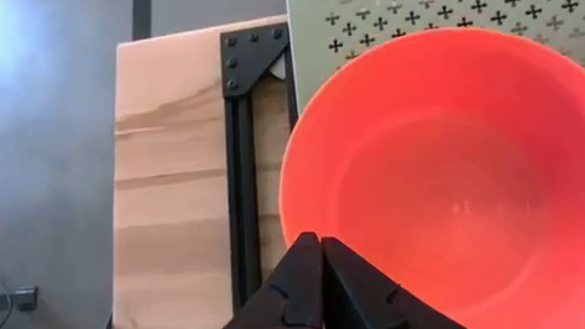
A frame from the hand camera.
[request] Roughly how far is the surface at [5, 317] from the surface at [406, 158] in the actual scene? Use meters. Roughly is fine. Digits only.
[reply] 1.43
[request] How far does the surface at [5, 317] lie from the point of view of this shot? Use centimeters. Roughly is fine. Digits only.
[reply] 117
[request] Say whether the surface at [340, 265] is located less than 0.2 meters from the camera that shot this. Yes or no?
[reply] yes
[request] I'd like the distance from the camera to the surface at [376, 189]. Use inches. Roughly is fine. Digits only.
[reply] 7
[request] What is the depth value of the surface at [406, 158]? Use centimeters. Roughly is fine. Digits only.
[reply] 17
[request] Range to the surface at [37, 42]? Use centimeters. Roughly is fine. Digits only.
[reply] 143
